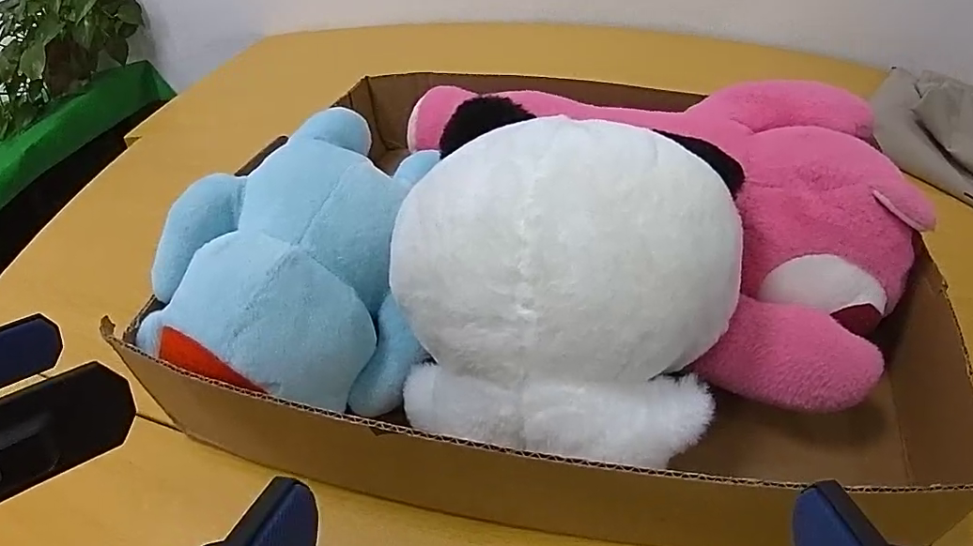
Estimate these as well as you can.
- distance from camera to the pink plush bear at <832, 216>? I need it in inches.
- 11.3 in
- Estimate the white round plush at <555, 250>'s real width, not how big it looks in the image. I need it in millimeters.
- 155 mm
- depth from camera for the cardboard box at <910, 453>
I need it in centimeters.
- 28.5 cm
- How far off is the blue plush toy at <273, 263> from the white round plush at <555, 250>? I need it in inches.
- 5.9 in
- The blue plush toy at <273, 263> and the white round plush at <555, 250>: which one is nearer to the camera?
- the white round plush
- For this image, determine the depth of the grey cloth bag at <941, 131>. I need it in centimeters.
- 51.4 cm
